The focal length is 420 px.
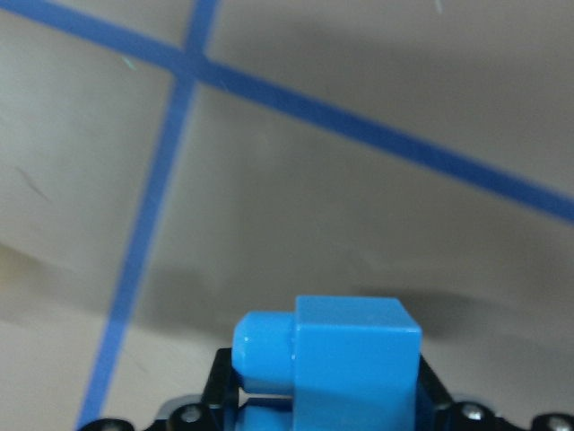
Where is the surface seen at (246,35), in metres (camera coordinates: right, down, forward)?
(-0.018, -0.075, 0.171)

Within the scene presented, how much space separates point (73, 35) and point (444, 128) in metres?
0.159

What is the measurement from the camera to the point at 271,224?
0.179 metres

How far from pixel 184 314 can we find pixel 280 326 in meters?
0.073

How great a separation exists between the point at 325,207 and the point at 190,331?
0.081 m

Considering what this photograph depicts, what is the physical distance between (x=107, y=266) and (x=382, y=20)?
0.512ft

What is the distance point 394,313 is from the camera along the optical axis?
127 millimetres

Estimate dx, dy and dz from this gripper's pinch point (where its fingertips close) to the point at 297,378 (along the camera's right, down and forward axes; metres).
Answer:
(-0.010, -0.011, -0.041)

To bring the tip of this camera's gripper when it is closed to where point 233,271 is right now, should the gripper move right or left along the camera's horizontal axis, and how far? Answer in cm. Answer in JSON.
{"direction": "left", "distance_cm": 3.7}

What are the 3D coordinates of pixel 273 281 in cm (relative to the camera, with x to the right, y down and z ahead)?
(-0.7, 2.8, 18.1)

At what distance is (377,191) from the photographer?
176mm

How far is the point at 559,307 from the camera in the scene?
17.9 centimetres

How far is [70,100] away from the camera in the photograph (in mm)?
175

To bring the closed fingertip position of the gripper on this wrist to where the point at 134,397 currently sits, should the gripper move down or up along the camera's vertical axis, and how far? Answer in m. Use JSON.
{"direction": "down", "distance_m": 0.024}

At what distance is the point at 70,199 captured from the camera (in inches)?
7.08

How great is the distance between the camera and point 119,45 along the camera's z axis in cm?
17.2

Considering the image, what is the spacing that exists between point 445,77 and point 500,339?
0.377ft

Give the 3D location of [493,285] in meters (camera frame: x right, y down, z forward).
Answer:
(0.088, 0.029, 0.179)

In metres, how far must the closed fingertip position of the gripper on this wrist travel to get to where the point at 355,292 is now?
0.036

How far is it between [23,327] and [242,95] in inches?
5.59

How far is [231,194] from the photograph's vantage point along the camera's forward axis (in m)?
0.178

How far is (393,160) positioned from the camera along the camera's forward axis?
175 millimetres
